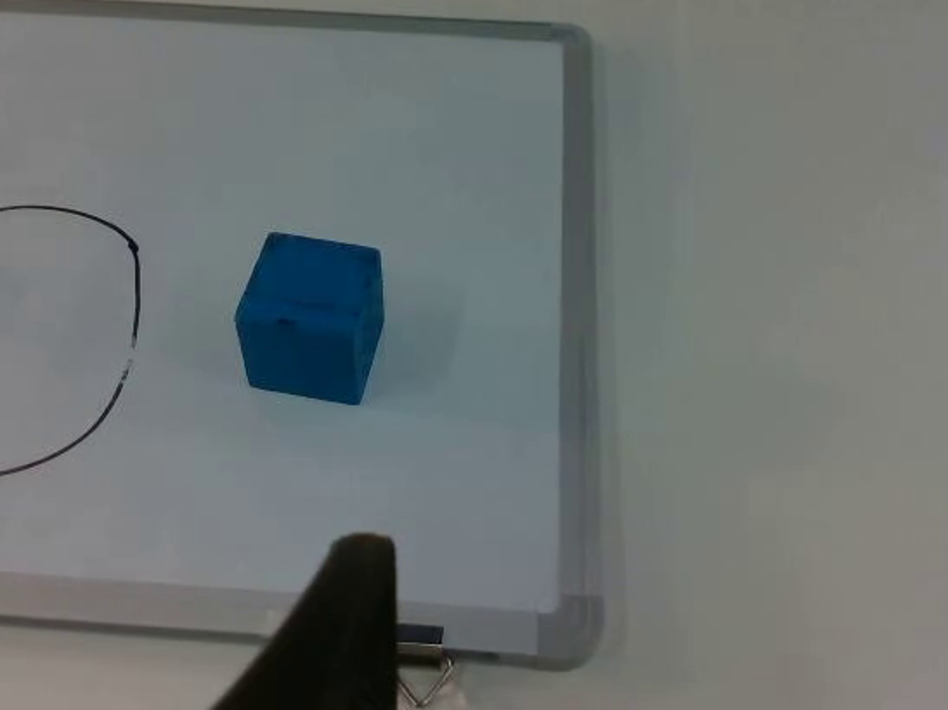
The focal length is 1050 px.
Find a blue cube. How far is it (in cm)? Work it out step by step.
Pixel: (311, 312)
Edge pixels: (296, 393), (323, 241)
Size in the image = √((323 - 296)² + (393 - 241)²) = 154 px
Real size ≈ 6.7 cm
Depth = focal length × real size / size in the image = 1050 × 6.7 / 154 = 45.7 cm
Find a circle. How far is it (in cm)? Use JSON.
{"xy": [14, 310], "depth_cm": 49.5}
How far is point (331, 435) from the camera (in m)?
0.45
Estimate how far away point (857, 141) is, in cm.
57.9
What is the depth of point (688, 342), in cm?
48.9
